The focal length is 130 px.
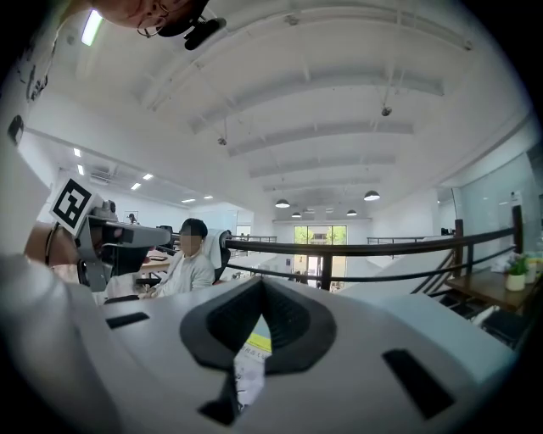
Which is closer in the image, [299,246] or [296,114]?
[299,246]

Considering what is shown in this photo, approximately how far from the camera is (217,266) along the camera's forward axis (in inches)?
33.93

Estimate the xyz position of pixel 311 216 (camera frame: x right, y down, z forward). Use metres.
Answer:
(2.219, 0.003, 6.099)

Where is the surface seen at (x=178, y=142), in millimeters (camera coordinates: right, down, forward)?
(-2140, -1797, 2505)

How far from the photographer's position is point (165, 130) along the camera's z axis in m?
2.153

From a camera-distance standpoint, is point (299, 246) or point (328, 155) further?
point (328, 155)

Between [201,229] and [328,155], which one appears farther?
[328,155]

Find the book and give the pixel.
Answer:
(249,360)

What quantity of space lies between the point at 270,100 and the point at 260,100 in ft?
0.618

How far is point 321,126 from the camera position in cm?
280.7

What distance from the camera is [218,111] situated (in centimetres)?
230.2

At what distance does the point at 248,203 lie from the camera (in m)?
5.208

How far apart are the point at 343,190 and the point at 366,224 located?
1.906 m

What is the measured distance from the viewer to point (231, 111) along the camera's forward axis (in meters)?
2.244

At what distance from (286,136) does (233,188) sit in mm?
2454

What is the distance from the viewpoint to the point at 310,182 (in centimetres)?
527.2

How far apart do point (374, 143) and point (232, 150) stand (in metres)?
4.457

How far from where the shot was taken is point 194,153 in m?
2.953
